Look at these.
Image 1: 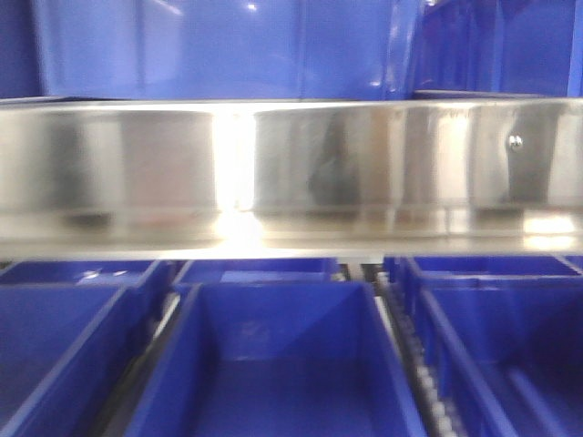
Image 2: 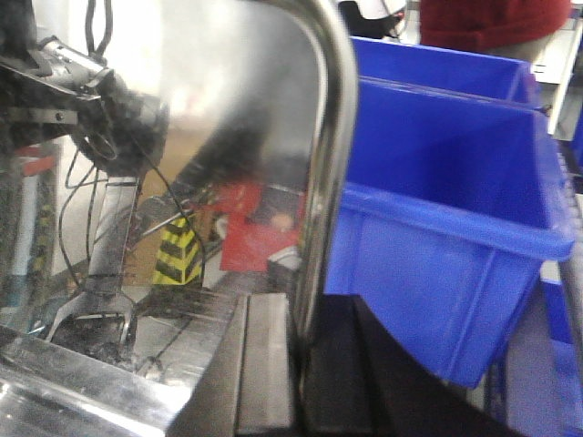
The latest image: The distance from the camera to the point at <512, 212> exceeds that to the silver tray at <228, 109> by 37cm.
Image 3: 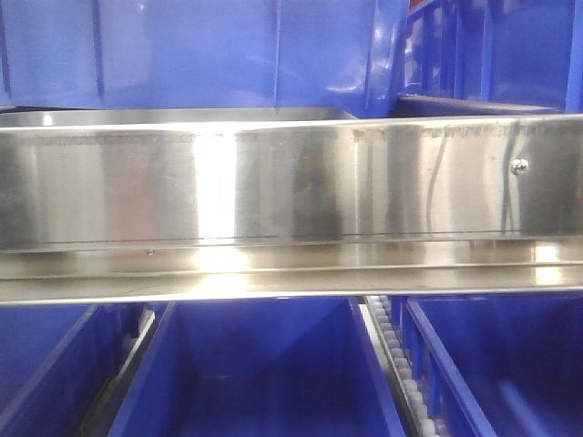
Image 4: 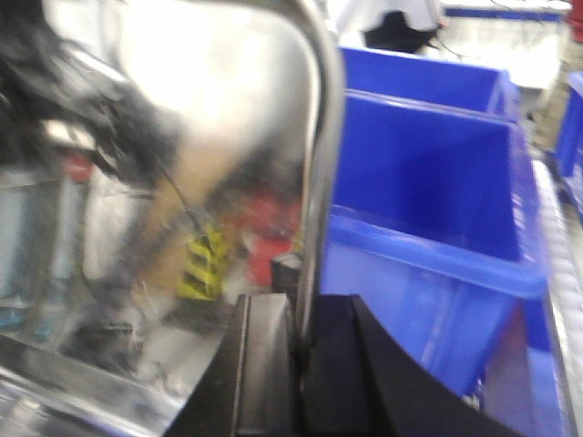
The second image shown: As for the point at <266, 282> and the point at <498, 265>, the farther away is the point at <498, 265>.
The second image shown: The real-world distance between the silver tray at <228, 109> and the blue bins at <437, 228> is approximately 22cm.
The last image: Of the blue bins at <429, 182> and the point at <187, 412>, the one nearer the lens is the point at <187, 412>.
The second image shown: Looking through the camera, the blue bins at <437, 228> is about 32cm away.
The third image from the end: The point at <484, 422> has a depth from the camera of 7cm.
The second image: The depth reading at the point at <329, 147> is 10cm.
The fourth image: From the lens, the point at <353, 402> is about 8cm away.
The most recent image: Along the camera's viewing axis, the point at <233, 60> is 18cm out.
